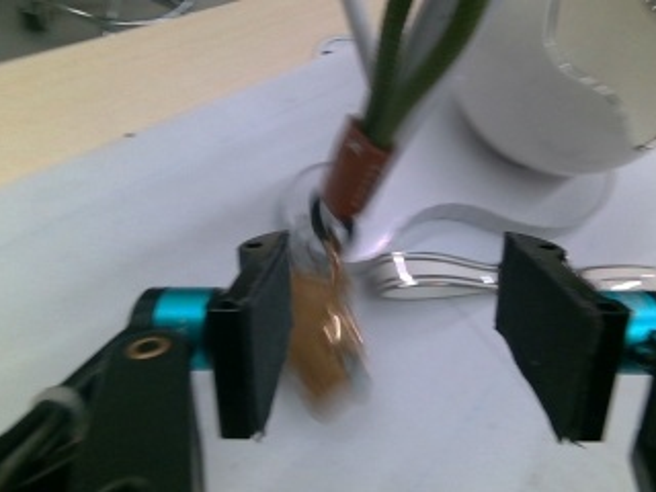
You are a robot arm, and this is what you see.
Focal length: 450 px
pixel (70,265) range from camera: 7.4 inches.
the red-brown sleeve at (357,171)–pixel (454,42) distance: 1.7 inches.
3D dist pixel (70,265) to pixel (54,326): 1.0 inches.
the red-brown sleeve at (357,171) depth: 5.3 inches.
